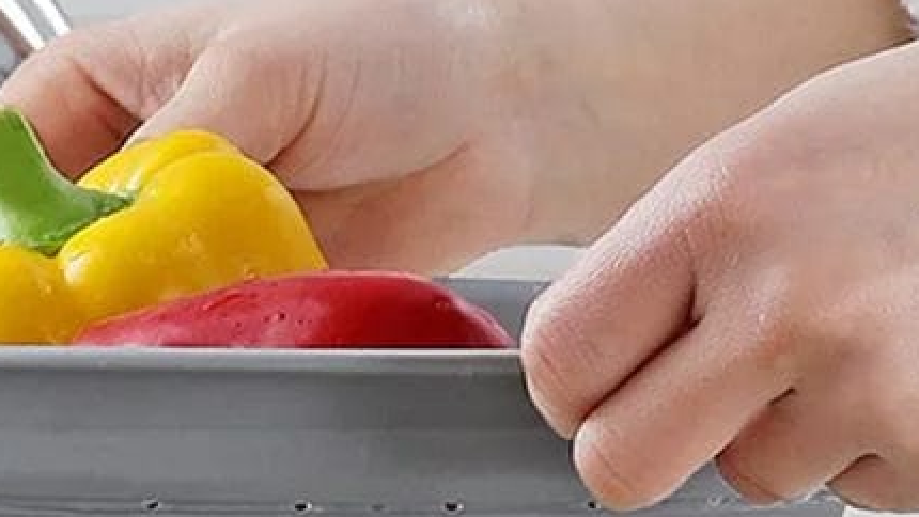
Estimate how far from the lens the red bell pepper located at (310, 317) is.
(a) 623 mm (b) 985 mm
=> (b)
